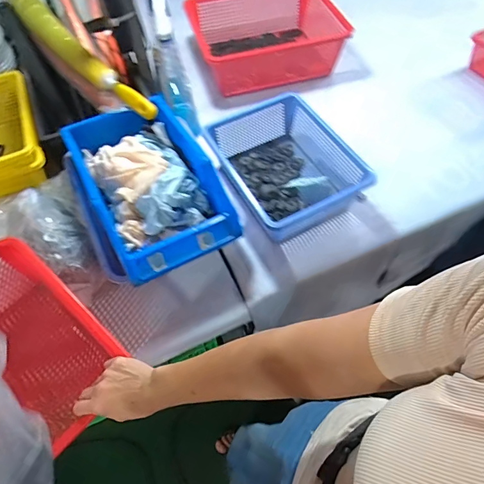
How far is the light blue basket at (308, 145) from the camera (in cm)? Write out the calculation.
Opposite edges: (253, 106), (331, 218)
True size ≈ 28.6 cm
Size in pixels = √((331 - 253)² + (218 - 106)²) = 136 px
Focal length ≈ 370 px
Depth = focal length · true size / size in pixels = 370 · 28.6 / 136 = 77.8 cm
